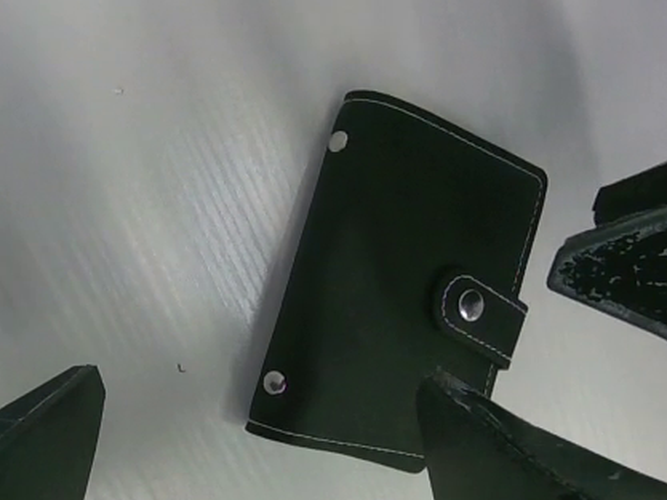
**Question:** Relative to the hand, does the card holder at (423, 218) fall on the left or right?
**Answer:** Right.

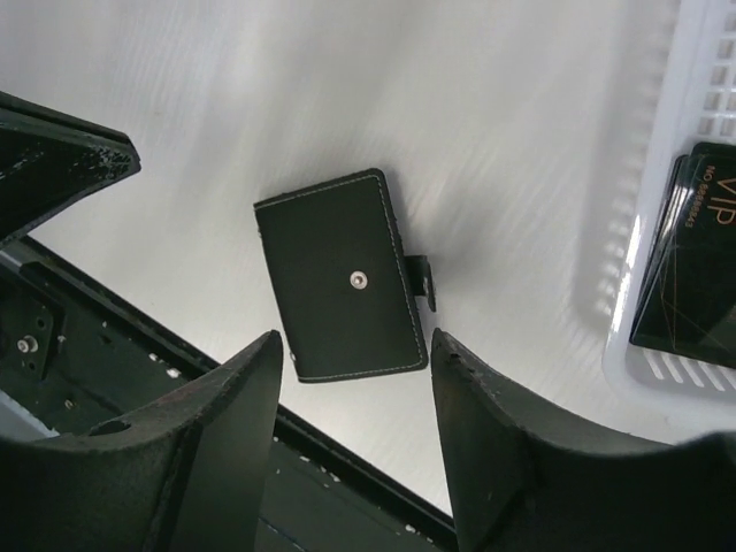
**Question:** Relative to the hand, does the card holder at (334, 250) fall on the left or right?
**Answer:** Left.

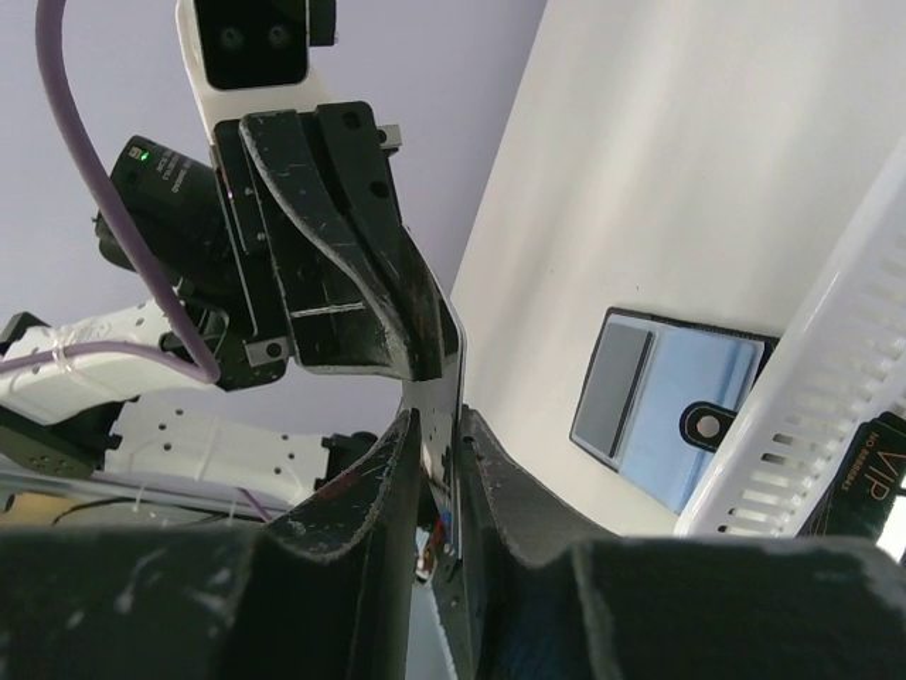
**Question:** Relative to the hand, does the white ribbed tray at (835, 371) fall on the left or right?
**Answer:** Right.

